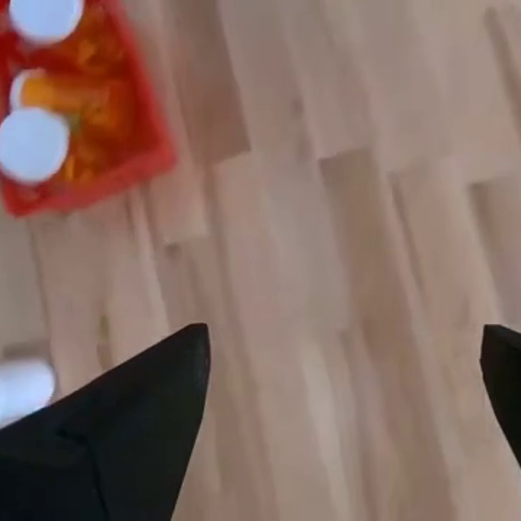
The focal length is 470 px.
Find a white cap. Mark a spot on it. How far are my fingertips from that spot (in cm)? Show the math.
Where the fingertips would meet: pixel (352, 341), depth ≈ 10.9 cm
White cap: pixel (34, 132), depth ≈ 28.4 cm
Ahead = object depth - fingertip depth = 28.4 - 10.9 = 17.5 cm
Right of the fingertips ≈ -17.6 cm
Down from the fingertips ≈ -9.7 cm
Straight-line distance = sqrt(ahead^2 + right^2 + down^2) = sqrt(17.5^2 + (-17.6)^2 + (-9.7)^2) = 26.6 cm
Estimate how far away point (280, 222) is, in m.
0.328
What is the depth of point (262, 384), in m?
0.322
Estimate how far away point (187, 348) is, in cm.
9.0
